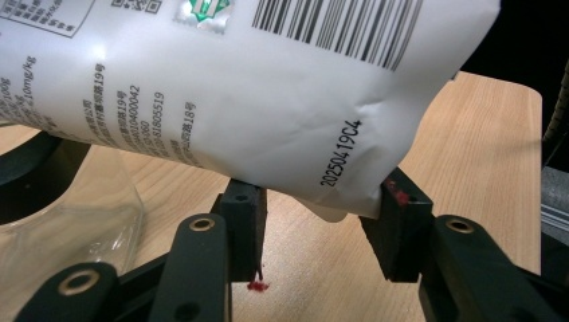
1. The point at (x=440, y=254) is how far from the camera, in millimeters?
64 millimeters.
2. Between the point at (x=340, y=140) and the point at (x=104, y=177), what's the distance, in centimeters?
19.7 centimeters.
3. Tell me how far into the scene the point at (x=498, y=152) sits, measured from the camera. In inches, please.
9.1 inches.
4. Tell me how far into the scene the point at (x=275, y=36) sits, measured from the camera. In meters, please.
0.059 meters.
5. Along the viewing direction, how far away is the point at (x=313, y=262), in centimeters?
15.6 centimeters.
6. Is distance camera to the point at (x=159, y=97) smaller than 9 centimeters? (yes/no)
Yes.
